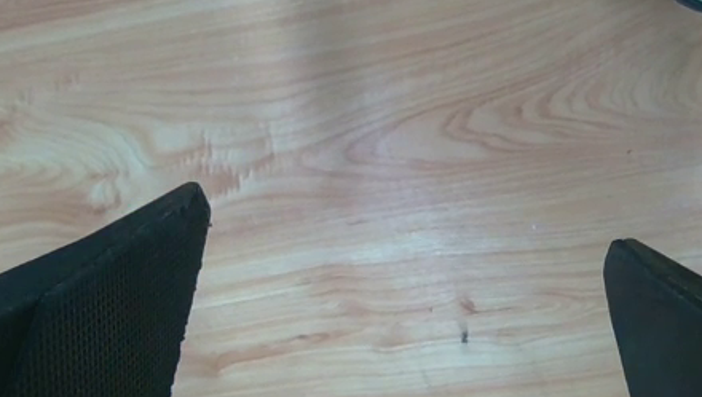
### What distance is the spot at (x=281, y=275) from the camera at in metres?
0.313 metres

### What distance is the spot at (x=243, y=192) from the camera at in metres?
0.305 metres

### What distance is the spot at (x=509, y=158) from the camera at in metres?
0.281 metres

### What distance is the spot at (x=222, y=179) from the camera at in metres?
0.305 metres

### What distance is the spot at (x=256, y=239) from the camera at in metres?
0.310 metres

